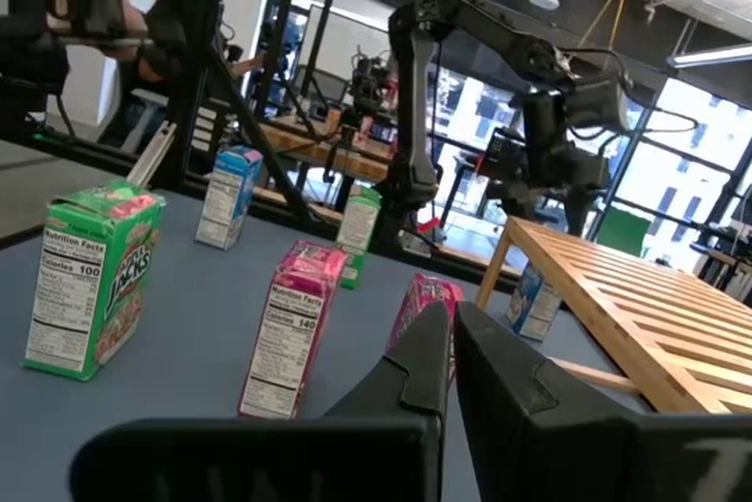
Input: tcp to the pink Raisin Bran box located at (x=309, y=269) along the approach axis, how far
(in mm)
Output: 182 millimeters
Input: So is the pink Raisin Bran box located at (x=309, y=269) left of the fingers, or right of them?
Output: left
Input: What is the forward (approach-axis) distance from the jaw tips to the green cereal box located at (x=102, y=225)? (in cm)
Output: 16.3 centimeters
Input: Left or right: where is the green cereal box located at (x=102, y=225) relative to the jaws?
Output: left
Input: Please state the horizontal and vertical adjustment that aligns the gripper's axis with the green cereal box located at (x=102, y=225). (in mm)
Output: left 197 millimeters / down 23 millimeters
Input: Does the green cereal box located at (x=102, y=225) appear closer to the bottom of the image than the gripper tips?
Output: no
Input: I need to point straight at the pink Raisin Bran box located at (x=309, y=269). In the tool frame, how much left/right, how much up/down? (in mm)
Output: left 80 millimeters / down 59 millimeters
